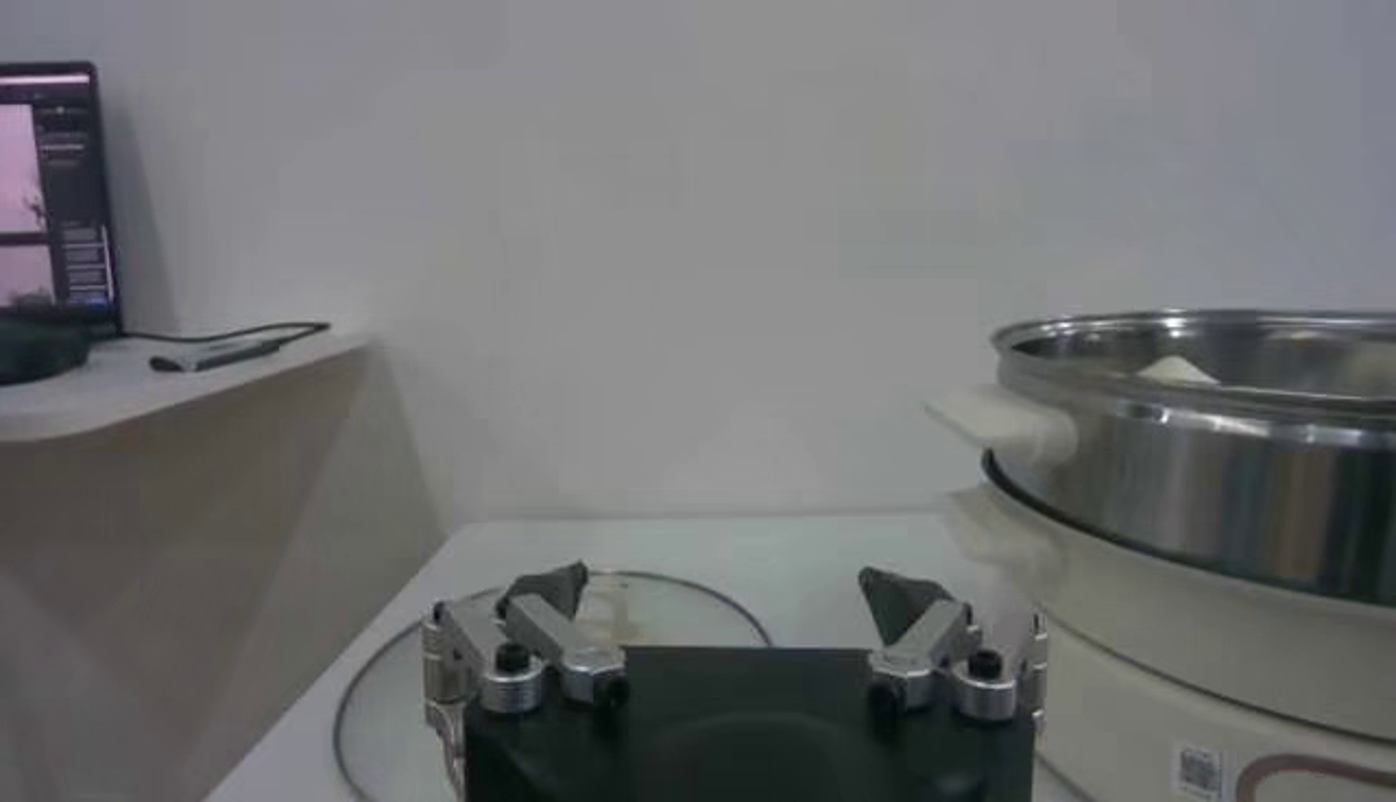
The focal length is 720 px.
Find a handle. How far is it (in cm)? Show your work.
Location: (1006, 423)
Edges: (940, 399), (1074, 451)
Span in the image = sqrt((1074 - 940)^2 + (451 - 399)^2) = 144 px
Physical span: about 7.2 cm
Distance = focal length * physical span / span in the image = 720 * 7.2 / 144 = 36.0 cm
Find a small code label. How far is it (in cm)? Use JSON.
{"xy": [1194, 759], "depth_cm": 28.9}
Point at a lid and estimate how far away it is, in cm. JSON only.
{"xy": [400, 770], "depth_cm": 39.6}
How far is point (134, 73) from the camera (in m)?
0.679
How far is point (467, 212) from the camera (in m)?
0.691
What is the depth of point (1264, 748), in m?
0.273
